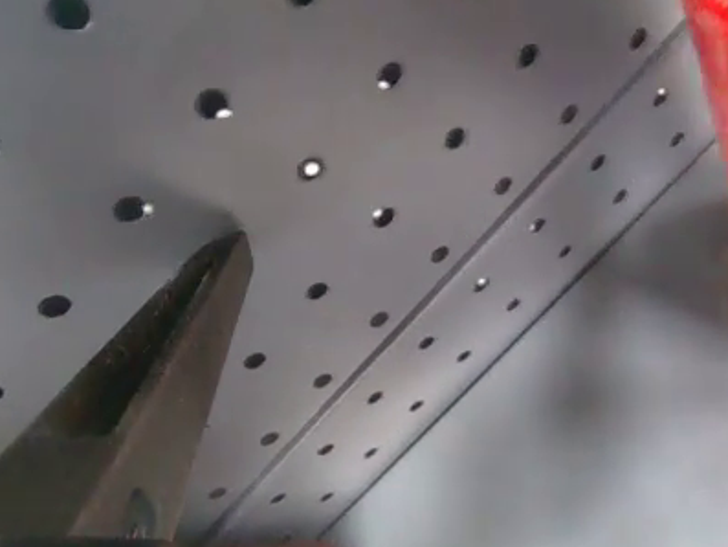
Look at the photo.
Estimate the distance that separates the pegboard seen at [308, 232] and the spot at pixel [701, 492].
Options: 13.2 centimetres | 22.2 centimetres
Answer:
13.2 centimetres
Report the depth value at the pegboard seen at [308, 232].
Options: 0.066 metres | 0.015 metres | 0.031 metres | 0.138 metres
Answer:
0.138 metres
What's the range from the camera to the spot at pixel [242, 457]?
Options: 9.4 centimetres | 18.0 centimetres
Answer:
18.0 centimetres
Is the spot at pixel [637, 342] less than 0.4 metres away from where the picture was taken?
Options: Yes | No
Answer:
Yes
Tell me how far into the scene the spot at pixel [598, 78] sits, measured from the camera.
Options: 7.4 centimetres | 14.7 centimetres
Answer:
14.7 centimetres
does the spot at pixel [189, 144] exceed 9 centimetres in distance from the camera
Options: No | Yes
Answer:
Yes
